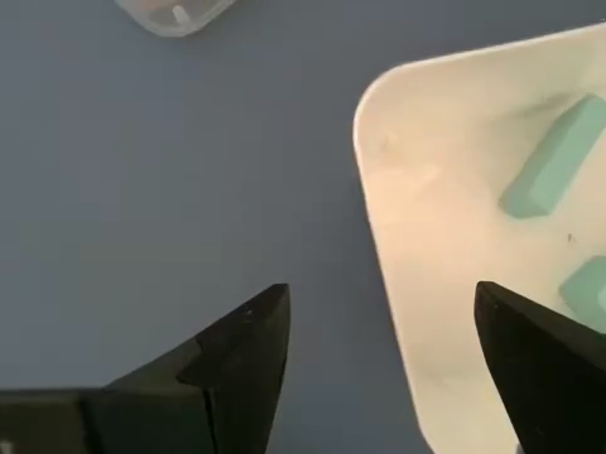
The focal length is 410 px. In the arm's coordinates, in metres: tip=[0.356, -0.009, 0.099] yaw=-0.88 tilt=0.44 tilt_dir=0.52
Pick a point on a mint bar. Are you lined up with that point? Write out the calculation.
Mint bar: pixel (557, 154)
Going straight down, the gripper lands at: (350, 284)
Error right in the picture ≈ 0.091 m
Error up in the picture ≈ 0.060 m
Picture right, in the arm's axes = (cos(yaw), sin(yaw)) = (cos(-0.88), sin(-0.88)) = (0.637, -0.771)
Picture up, in the arm's axes = (-sin(yaw), cos(yaw)) = (0.771, 0.637)
Move = error right × picture right + error up × picture up = 0.091 × (0.637, -0.771) + 0.060 × (0.771, 0.637) = (0.104, -0.032) m
Goal = tip + move = (0.356, -0.009) + (0.104, -0.032) = (0.460, -0.041) m
Length of the move = √(0.104² + (-0.032)²) = 0.109 m
Lined up (within 0.02 m)? 0.109 ≥ 0.02, so no
